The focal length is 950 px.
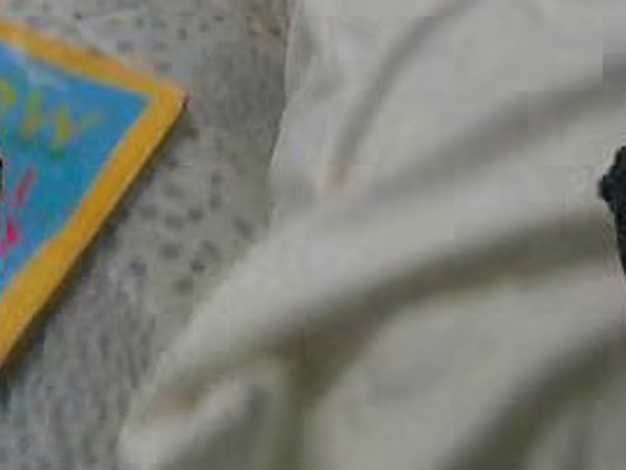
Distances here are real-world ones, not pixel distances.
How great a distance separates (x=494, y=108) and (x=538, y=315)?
0.208 feet

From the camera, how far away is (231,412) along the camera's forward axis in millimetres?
251

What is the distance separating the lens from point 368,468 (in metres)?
0.245

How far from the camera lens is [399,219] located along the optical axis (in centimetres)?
26.1

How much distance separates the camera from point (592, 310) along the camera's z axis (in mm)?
241

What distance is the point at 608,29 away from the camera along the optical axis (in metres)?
0.285

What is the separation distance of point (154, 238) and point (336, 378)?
146mm

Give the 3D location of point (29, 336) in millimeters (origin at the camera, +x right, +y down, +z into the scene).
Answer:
(-97, 34, 322)

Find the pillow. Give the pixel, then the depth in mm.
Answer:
[536, 108], 271 mm

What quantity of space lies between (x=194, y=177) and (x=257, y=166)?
0.033 m

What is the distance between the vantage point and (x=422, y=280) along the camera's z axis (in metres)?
0.250

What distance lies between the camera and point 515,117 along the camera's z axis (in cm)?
27.1

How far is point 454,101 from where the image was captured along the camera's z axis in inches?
11.10

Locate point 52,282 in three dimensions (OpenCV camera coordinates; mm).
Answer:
(-93, 17, 335)

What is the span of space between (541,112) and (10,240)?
193 mm
